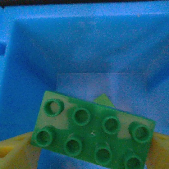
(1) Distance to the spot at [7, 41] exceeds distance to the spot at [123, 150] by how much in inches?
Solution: 1.2 inches
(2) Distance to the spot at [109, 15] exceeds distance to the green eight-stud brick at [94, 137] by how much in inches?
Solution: 1.1 inches
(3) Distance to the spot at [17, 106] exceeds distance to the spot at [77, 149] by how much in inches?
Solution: 1.7 inches
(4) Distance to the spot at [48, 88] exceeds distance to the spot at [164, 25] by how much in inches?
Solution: 2.8 inches
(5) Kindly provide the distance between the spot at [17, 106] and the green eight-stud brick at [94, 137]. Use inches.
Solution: 2.9 inches
